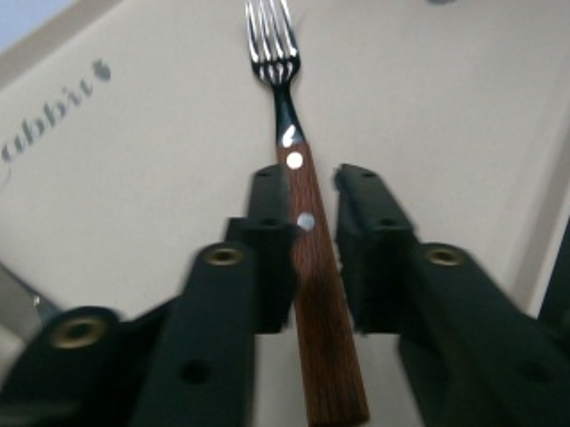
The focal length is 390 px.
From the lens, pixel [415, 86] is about 17.3 centimetres away.
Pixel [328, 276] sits 10.3 centimetres from the camera.
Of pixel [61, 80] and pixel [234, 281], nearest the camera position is pixel [234, 281].
